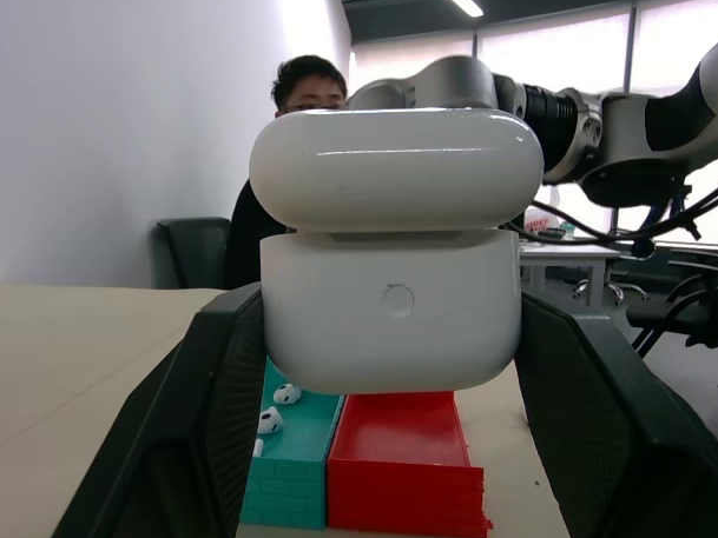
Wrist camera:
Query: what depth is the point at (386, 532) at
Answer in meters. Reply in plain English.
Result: Looking through the camera, the point at (386, 532) is about 0.226 m away.
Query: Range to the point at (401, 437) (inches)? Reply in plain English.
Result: From the lens, the point at (401, 437) is about 11.6 in away.
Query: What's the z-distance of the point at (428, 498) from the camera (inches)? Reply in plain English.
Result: The point at (428, 498) lies at roughly 8.6 in from the camera.
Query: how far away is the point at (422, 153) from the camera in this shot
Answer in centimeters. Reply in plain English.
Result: The estimated depth of the point at (422, 153) from the camera is 7.8 cm.
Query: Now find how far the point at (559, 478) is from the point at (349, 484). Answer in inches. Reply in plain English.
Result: Going straight from the point at (349, 484) to the point at (559, 478) covers 6.6 in.
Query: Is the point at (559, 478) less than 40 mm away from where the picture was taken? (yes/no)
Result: no
